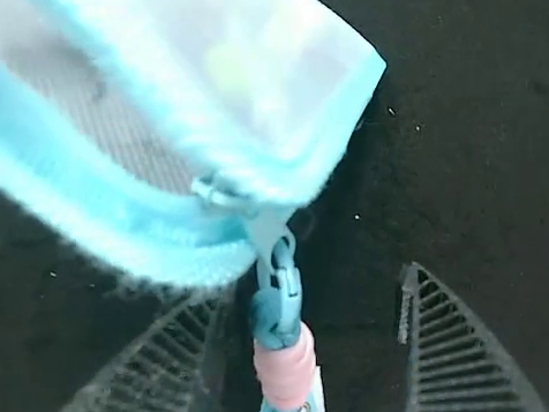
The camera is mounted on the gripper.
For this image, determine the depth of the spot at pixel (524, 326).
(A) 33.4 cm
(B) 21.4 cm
B

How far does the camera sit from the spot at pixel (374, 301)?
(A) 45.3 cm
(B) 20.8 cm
B

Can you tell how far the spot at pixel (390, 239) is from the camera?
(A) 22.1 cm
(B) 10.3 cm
A

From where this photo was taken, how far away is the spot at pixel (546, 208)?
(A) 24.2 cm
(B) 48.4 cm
A

